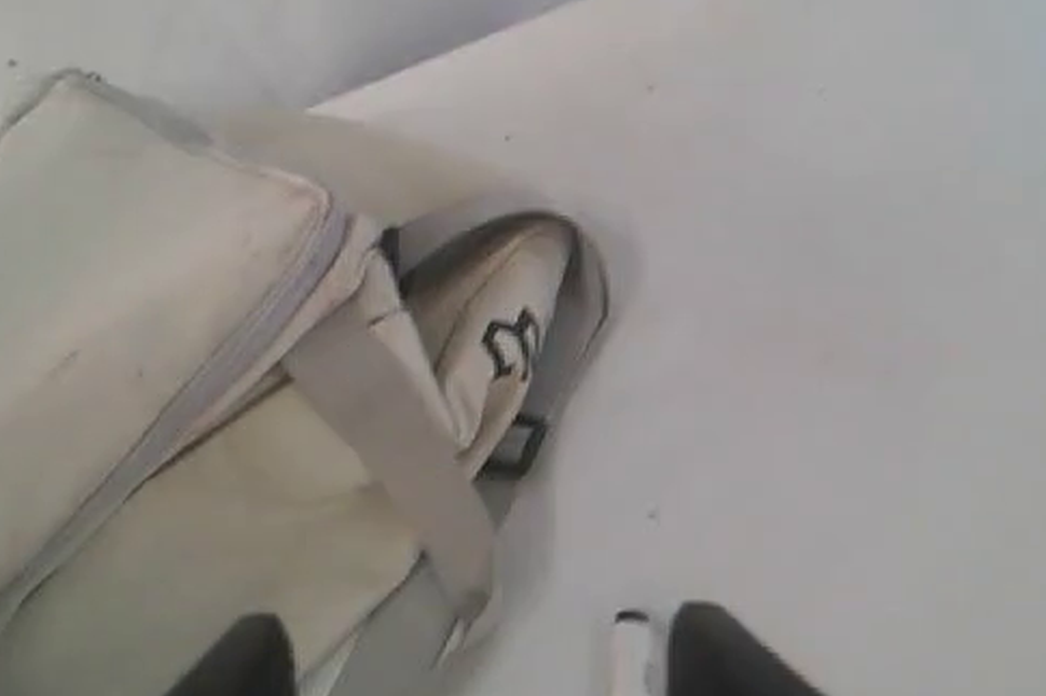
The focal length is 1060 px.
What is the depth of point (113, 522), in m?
0.434
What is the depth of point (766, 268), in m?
0.488
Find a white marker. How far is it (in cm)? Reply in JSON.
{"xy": [632, 636], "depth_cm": 40.6}
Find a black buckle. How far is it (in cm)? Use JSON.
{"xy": [535, 427], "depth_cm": 47.5}
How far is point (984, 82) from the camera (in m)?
0.503
